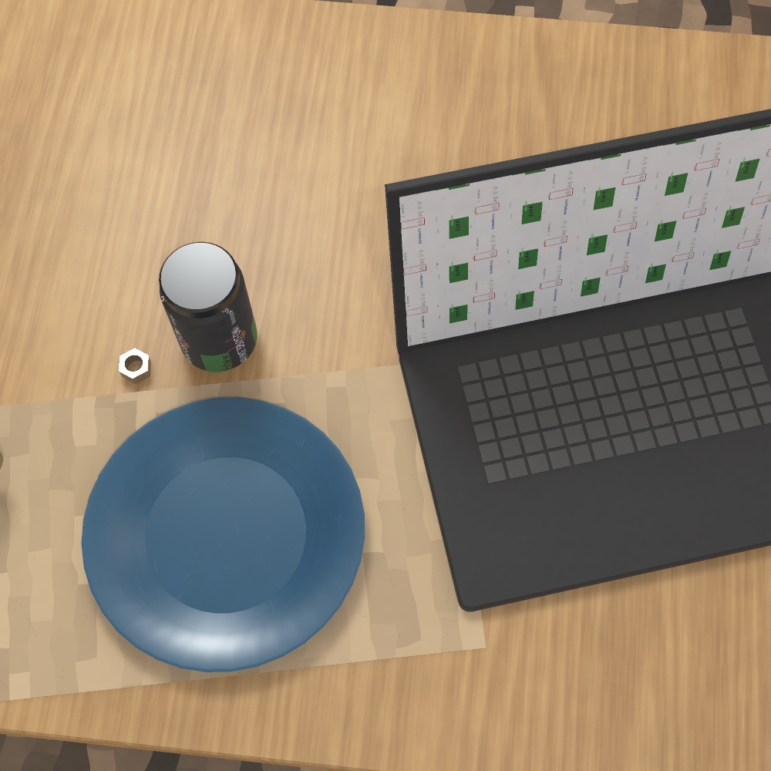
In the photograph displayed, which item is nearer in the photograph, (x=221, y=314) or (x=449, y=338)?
(x=221, y=314)

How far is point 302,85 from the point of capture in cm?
122.7

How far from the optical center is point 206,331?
1.026 m

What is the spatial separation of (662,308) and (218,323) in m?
0.401

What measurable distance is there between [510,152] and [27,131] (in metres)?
0.472

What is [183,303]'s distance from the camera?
0.999 meters

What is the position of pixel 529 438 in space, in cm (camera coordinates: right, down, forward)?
(12.4, 4.6, 106.9)

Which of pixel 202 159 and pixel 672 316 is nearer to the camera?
pixel 672 316

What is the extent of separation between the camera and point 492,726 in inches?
39.04

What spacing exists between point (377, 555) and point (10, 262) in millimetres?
445

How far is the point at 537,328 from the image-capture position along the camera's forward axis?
1110 millimetres

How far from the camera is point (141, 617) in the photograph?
101.4 centimetres

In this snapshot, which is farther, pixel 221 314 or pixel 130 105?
pixel 130 105

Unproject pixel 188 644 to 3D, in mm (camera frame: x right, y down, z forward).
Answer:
(-160, 210, 1005)

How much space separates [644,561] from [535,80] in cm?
49.6

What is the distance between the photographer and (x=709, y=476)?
1.055 meters

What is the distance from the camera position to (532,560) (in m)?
1.029

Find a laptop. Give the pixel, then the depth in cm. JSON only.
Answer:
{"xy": [591, 355], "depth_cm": 109.8}

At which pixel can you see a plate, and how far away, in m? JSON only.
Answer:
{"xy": [223, 534], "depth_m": 1.049}
